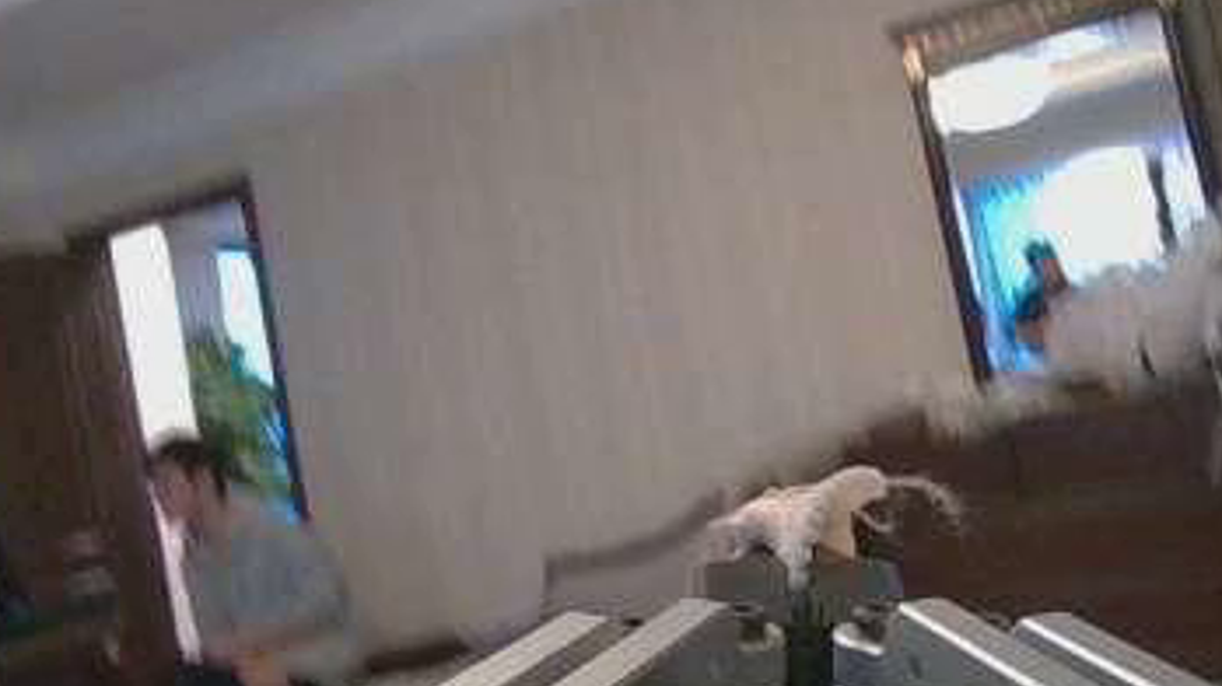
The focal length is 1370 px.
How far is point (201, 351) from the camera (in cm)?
493.9
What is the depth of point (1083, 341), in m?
3.202
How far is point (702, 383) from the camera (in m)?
4.006
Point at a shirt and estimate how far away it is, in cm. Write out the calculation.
Position in the image: (264, 575)
Endpoints: (188, 549), (355, 638)
Span in the image = √((355 - 188)² + (638 - 549)²) = 189 px
Actual span ≈ 54.1 cm
Distance from the camera = focal length × actual span / span in the image = 1370 × 54.1 / 189 = 392.2 cm
